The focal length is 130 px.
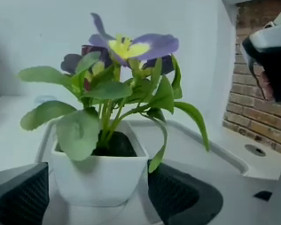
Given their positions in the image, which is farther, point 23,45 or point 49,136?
point 23,45

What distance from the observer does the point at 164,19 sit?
60.3cm

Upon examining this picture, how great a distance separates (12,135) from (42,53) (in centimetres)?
36.7

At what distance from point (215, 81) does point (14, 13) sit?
0.988m

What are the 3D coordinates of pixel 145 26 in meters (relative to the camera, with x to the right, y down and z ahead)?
(0.044, -0.397, 0.562)

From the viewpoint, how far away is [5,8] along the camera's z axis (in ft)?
0.773

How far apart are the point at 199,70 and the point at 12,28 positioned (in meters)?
0.930

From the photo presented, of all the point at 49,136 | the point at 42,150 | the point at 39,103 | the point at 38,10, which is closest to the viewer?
the point at 42,150

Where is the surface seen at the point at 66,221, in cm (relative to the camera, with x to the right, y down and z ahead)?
(-5.4, 9.4, 8.5)

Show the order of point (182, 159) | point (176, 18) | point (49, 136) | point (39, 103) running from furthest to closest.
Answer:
point (176, 18) > point (39, 103) > point (182, 159) > point (49, 136)

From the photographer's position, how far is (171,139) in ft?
0.932

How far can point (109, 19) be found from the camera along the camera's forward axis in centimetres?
46.9

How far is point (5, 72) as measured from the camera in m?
0.318

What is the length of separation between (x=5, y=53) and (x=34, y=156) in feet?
1.521

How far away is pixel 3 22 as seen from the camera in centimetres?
25.2

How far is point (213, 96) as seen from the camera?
0.738m

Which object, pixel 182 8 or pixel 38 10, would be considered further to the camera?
pixel 182 8

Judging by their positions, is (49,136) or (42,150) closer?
(42,150)

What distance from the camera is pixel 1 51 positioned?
0.283 metres

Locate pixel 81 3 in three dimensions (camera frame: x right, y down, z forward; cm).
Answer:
(-20.7, -43.3, 39.1)

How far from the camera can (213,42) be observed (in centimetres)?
67.3

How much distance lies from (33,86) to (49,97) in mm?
176

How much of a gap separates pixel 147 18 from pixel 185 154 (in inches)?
23.60
